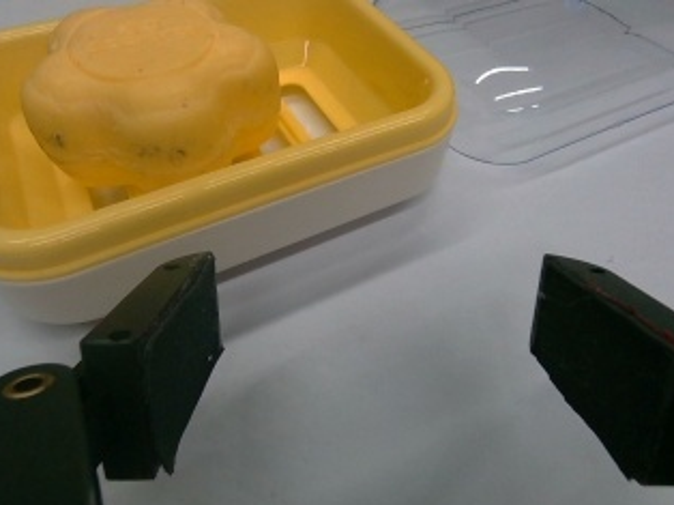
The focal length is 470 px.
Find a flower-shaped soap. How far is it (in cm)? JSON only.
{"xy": [151, 91], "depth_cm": 10.6}
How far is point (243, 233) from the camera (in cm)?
11.3
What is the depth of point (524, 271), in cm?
13.5
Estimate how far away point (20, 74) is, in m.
0.140
